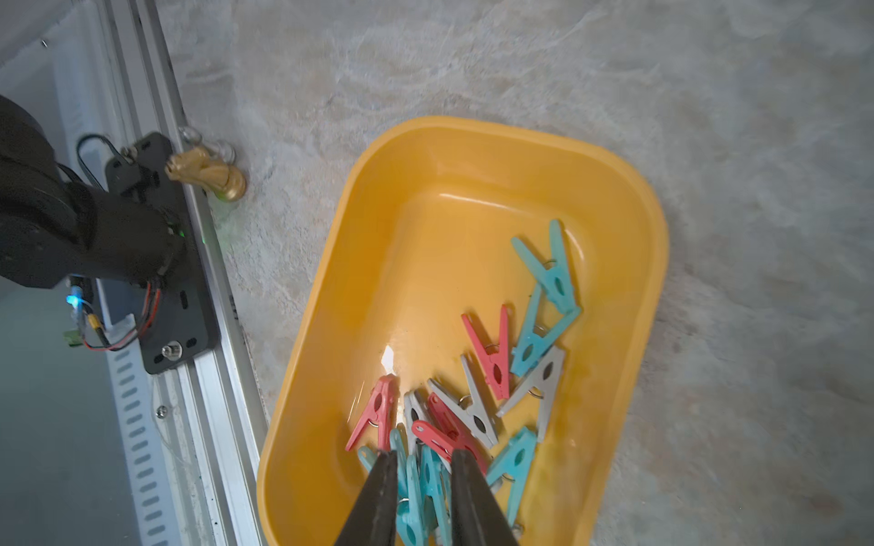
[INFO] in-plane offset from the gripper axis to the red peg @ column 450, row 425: right 1.7 cm; down 8.2 cm
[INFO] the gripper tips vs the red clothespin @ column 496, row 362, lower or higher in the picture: lower
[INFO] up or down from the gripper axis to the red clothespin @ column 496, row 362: down
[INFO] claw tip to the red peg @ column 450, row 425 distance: 12.0 cm
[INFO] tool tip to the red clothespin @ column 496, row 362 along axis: 9.6 cm
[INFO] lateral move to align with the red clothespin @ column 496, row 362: right 4.6 cm
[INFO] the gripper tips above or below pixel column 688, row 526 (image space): above
